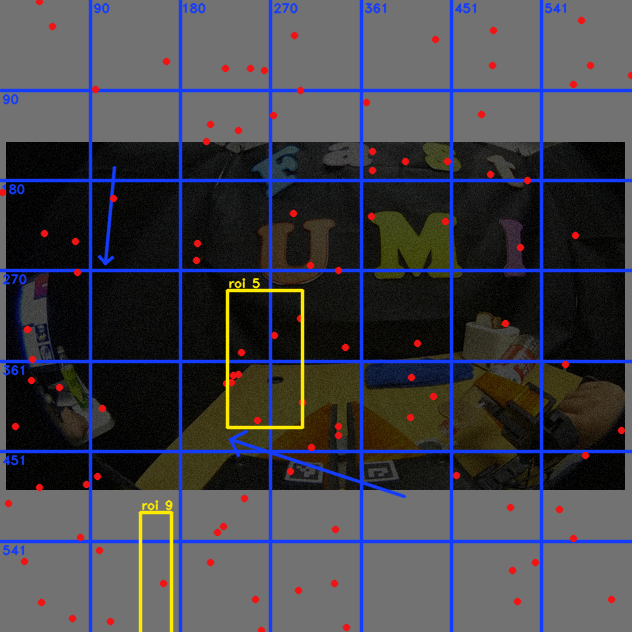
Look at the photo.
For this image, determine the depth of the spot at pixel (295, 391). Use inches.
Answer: 21.9
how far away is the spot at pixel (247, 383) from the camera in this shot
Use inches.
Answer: 23.9
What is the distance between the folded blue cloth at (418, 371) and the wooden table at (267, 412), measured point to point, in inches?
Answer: 17.0
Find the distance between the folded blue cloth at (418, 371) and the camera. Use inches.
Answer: 21.3
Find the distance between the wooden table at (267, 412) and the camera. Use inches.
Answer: 17.4
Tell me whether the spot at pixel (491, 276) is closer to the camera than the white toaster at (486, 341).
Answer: no
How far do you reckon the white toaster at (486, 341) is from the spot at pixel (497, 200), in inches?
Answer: 30.3
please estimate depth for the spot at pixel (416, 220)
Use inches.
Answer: 26.0
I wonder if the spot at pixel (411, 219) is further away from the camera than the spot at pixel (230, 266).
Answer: no
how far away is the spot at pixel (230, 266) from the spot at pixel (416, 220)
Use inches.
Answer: 29.8
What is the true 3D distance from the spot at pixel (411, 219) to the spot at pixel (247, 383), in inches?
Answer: 34.2
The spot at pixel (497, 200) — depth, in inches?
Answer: 21.8
